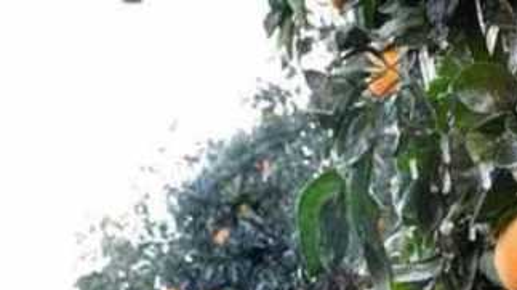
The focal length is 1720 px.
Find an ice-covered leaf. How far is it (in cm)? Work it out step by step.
Position in the image: (316, 221)
Edge pixels: (314, 274), (325, 172)
Apparent span = √((325 − 314)² + (274 − 172)²) = 103 px
Physical span ≈ 8.6 cm
Distance from the camera = focal length × physical span / apparent span = 1720 × 8.6 / 103 = 143.6 cm
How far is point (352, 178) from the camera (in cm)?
141.9
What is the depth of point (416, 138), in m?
1.437
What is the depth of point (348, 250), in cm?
148.0
